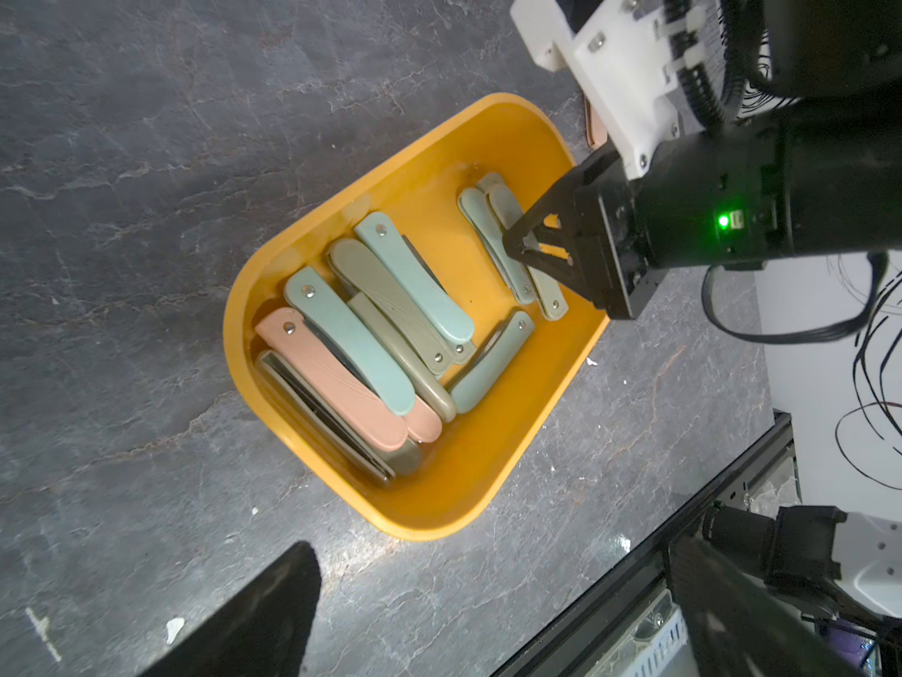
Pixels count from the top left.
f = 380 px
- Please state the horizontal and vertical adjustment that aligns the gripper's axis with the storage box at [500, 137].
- 0.5 centimetres to the right; 8.9 centimetres up
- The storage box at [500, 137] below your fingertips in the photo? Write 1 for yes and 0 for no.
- 0
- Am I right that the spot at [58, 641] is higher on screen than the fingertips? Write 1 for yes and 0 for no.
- 0
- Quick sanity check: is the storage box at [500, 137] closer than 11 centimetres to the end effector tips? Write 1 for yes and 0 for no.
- 0
